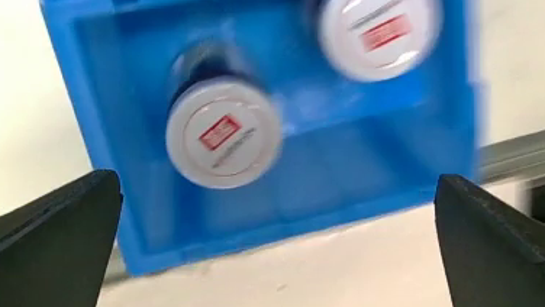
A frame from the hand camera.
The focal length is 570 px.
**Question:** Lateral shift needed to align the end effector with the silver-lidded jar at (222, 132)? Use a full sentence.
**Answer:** The horizontal offset in the image from the tool tip to the silver-lidded jar at (222, 132) is 33 millimetres to the left.

